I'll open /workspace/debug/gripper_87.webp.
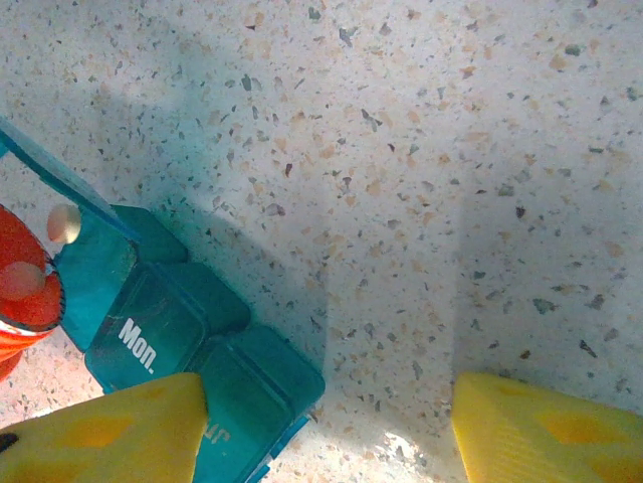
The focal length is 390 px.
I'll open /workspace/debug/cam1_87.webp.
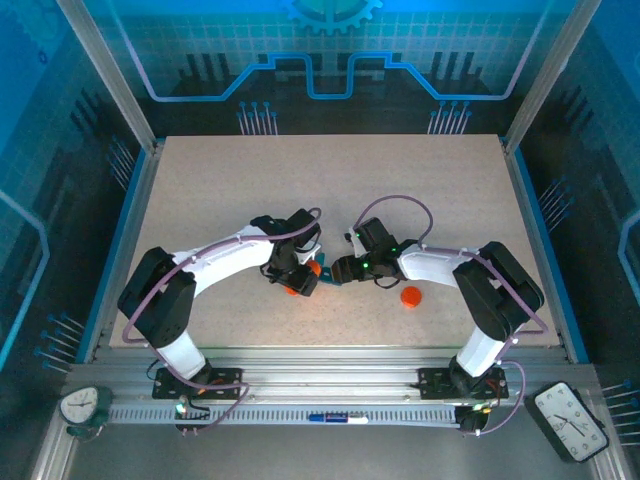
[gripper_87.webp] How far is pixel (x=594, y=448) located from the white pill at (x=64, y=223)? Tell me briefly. Straight-line distance, pixel (x=594, y=448) to the white pill at (x=64, y=223): 13.0 cm.
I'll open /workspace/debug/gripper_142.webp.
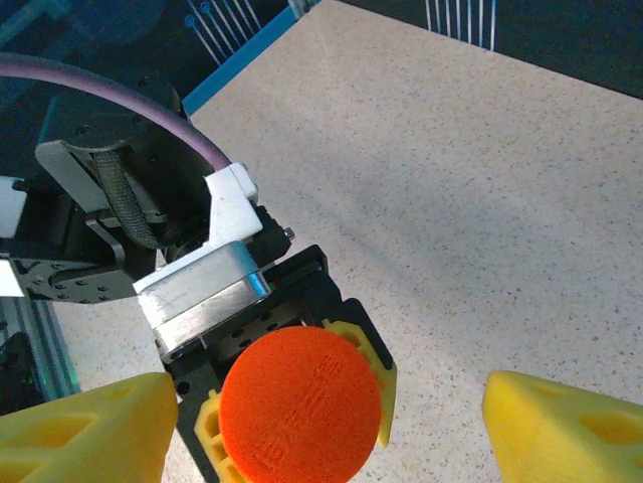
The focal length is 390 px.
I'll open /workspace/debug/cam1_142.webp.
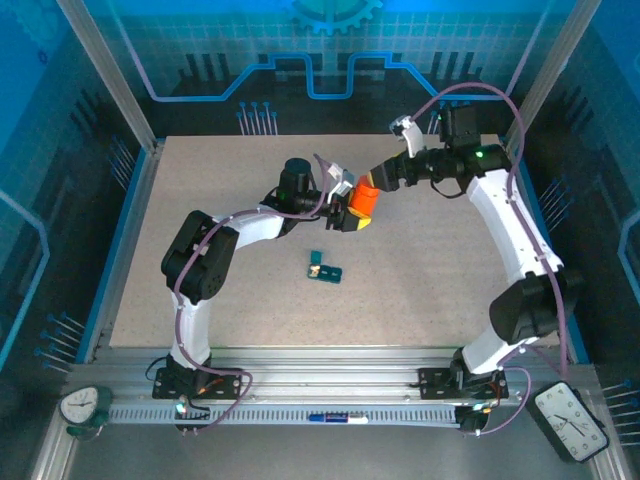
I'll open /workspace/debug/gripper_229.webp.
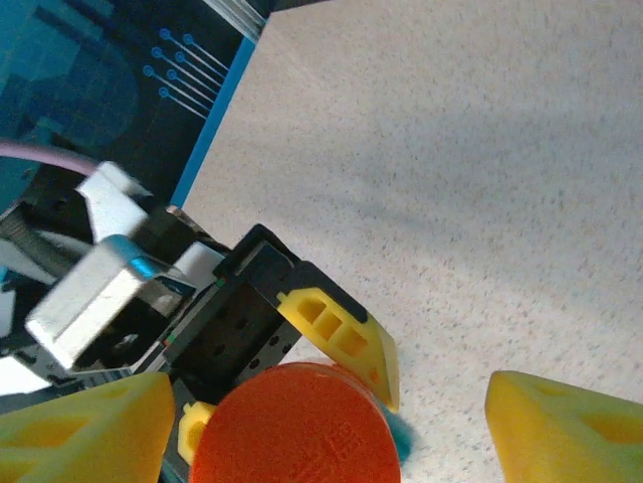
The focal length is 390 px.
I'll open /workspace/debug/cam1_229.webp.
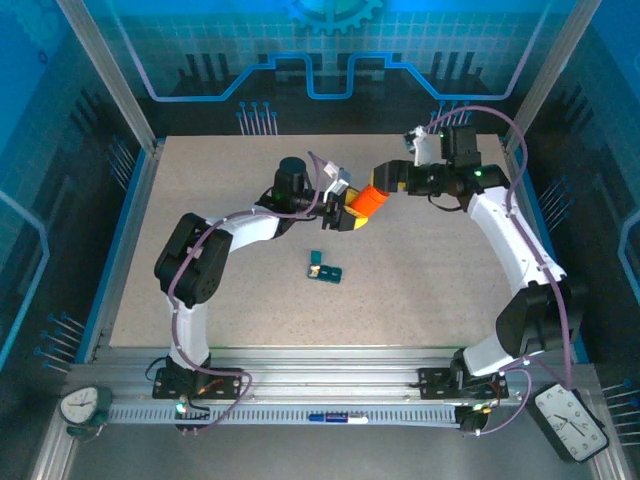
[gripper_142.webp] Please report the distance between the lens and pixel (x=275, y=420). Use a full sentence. The estimated depth of pixel (x=275, y=420) from the camera is 11.5 cm.
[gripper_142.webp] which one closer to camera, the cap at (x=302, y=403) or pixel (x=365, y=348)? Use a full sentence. Out of the cap at (x=302, y=403) and pixel (x=365, y=348), closest to the camera is the cap at (x=302, y=403).
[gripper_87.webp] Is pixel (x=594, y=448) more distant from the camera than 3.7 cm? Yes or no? yes
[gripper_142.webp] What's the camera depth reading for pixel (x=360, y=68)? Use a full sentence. The estimated depth of pixel (x=360, y=68) from the camera is 60.8 cm.
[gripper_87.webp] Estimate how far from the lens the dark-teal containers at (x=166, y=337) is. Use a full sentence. The depth of the dark-teal containers at (x=166, y=337) is 9.9 cm.
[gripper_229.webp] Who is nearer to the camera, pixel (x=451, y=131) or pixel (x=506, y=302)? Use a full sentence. Measured from the camera, the closer of pixel (x=451, y=131) and pixel (x=506, y=302) is pixel (x=506, y=302).
